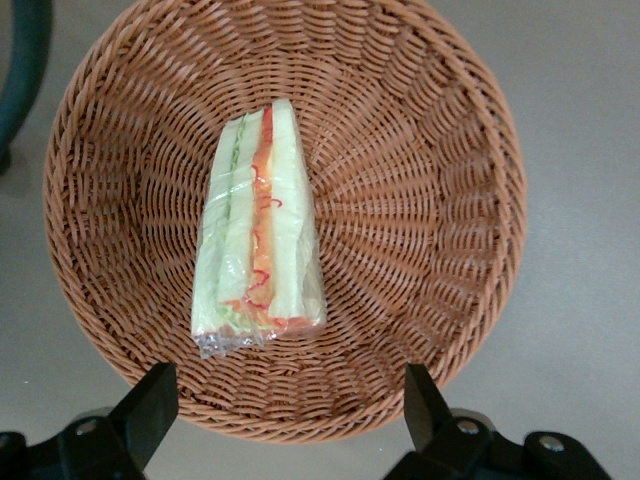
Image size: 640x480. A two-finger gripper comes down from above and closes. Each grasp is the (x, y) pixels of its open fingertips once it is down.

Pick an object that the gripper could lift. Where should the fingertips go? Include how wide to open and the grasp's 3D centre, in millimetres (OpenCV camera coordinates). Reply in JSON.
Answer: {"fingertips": [[180, 257], [327, 228]], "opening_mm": 77, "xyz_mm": [-35, -1, 193]}

